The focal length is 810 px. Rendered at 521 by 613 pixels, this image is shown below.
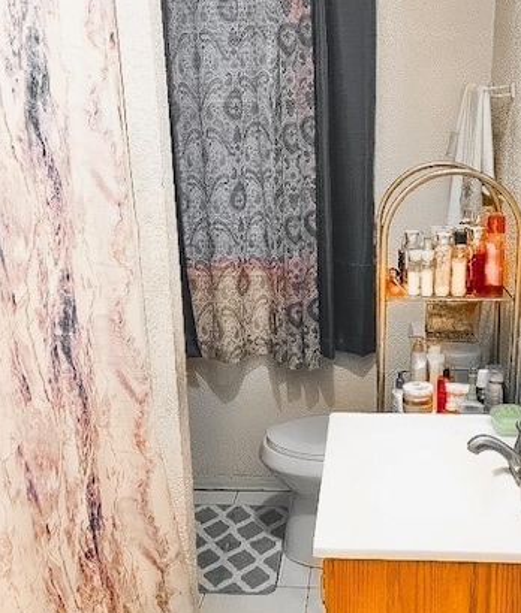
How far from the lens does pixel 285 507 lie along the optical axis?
3.05 meters

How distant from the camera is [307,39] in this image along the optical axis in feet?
8.47

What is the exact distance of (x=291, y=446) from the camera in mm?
2611

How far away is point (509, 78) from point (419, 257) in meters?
0.62

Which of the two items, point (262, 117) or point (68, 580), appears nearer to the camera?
point (68, 580)

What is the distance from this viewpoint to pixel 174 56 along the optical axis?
8.70 ft

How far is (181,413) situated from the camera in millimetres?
2045

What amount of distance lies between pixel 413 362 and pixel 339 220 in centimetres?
82

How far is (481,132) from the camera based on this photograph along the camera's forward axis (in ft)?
7.42

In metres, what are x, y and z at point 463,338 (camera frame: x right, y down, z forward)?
(0.55, 0.09, 2.15)

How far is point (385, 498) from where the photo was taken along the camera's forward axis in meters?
1.50

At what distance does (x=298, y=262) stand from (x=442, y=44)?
0.85m

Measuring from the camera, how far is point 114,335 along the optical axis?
5.68ft

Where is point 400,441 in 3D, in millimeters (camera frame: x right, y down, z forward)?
(310, 299, 1757)

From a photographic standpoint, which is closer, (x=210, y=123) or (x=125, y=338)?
(x=125, y=338)

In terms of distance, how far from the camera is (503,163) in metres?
2.22

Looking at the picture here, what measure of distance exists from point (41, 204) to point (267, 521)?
188cm

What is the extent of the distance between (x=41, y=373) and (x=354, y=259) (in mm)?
1608

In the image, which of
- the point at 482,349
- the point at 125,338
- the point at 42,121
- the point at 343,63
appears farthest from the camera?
the point at 343,63

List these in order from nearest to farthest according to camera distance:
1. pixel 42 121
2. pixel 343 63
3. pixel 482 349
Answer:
1. pixel 42 121
2. pixel 482 349
3. pixel 343 63

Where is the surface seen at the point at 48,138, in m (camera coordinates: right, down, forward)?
(-0.37, -0.30, 1.46)

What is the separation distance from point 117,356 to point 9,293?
50cm
